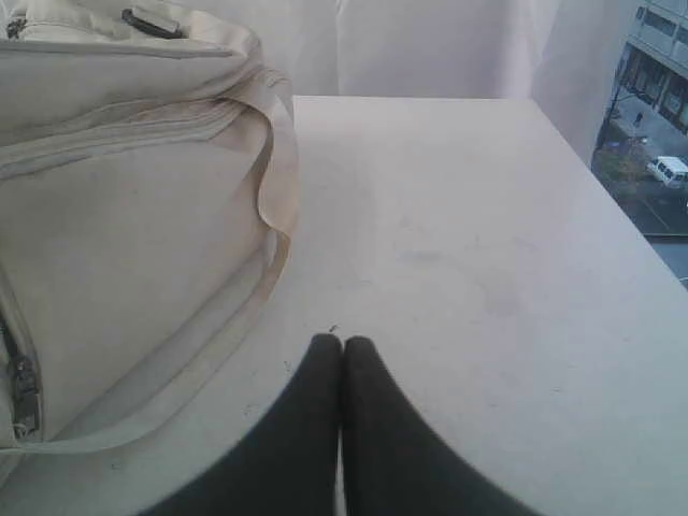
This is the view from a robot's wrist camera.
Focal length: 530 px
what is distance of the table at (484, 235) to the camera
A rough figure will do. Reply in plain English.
I'd say 441 millimeters.
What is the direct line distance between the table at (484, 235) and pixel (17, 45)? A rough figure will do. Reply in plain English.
roughly 346 millimeters
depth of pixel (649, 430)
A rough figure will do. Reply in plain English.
The depth is 288 millimeters.
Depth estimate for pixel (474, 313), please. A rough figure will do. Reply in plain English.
That's 364 millimeters.
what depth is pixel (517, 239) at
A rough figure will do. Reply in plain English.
Maybe 436 millimeters.
